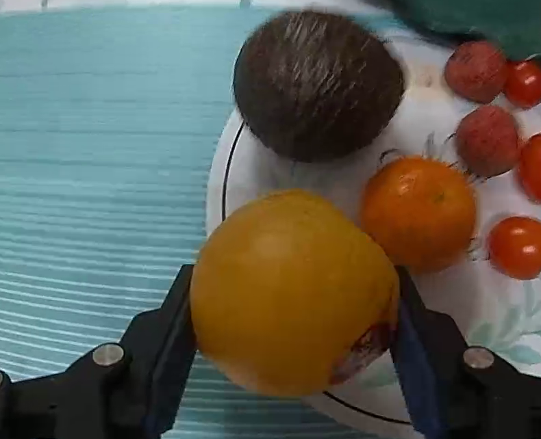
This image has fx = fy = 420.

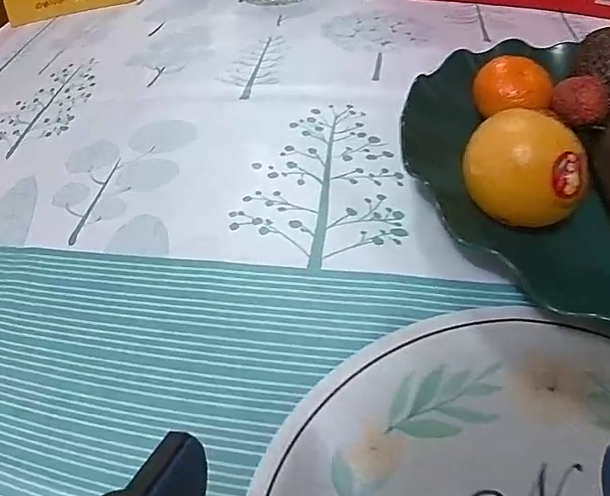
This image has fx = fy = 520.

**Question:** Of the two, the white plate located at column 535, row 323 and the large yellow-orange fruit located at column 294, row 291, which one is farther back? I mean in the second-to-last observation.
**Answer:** The white plate

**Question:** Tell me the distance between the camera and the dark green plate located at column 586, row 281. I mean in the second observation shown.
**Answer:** About 19.6 cm

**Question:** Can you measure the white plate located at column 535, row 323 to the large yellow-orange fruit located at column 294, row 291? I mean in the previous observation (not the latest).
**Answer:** About 14.0 cm

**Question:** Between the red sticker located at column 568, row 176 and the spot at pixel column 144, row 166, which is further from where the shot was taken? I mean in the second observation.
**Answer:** The spot at pixel column 144, row 166

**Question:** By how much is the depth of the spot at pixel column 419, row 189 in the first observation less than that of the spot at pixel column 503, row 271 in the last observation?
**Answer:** 7.2 cm

